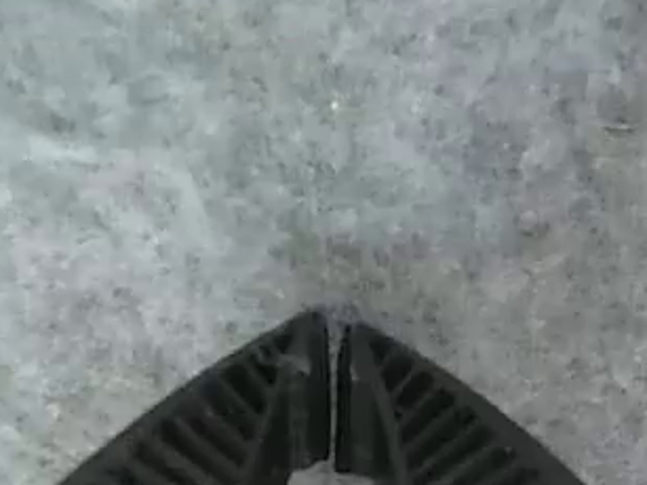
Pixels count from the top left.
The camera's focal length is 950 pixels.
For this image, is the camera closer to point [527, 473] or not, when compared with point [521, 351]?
Yep.
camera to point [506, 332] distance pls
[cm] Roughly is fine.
13
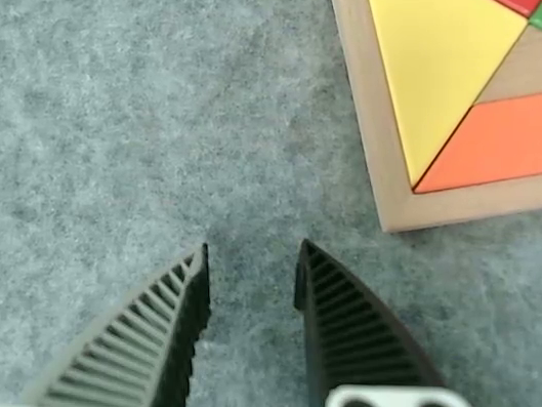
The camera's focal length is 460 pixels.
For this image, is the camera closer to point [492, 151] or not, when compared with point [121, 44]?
Yep.
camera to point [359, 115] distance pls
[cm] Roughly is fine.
16
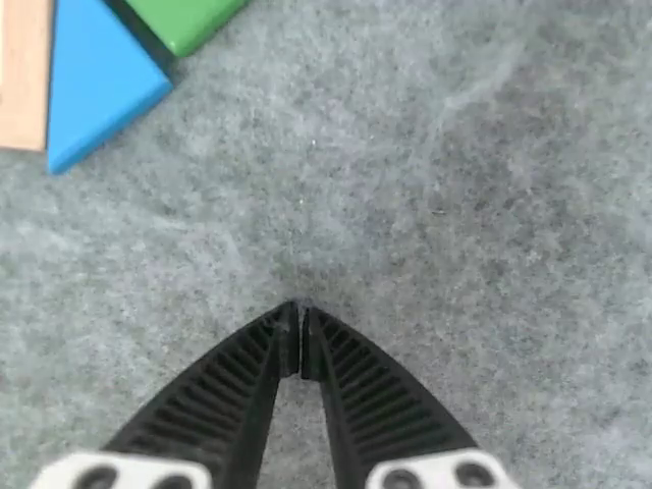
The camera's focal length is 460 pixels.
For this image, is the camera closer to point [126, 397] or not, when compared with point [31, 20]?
Nope.
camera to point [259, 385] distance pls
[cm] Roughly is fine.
10
